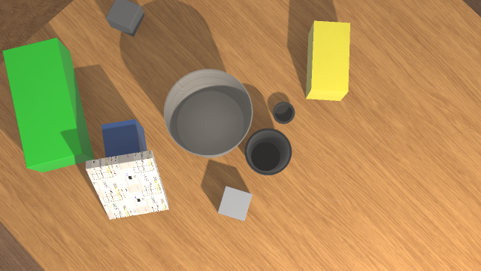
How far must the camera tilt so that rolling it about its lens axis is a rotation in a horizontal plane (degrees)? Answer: About 9°.
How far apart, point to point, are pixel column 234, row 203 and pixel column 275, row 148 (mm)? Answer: About 111 mm.
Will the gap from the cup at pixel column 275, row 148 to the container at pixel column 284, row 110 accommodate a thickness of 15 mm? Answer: Yes.
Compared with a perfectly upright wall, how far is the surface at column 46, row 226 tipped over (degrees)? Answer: About 90°.
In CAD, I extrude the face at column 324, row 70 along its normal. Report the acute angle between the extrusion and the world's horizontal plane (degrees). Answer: About 90°.
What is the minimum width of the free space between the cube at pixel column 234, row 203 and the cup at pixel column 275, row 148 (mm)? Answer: About 30 mm.
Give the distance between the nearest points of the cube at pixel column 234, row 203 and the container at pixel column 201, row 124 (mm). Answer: About 44 mm.
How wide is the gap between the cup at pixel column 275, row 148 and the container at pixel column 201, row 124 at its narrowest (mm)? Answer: About 6 mm.
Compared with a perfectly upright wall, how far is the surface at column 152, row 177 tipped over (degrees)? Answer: About 31°.
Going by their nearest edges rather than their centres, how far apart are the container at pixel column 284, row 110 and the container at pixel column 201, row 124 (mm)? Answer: About 42 mm.
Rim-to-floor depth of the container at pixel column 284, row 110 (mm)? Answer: About 12 mm.
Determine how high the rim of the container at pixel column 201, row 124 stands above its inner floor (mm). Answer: About 91 mm.
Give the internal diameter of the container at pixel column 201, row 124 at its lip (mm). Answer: About 120 mm.
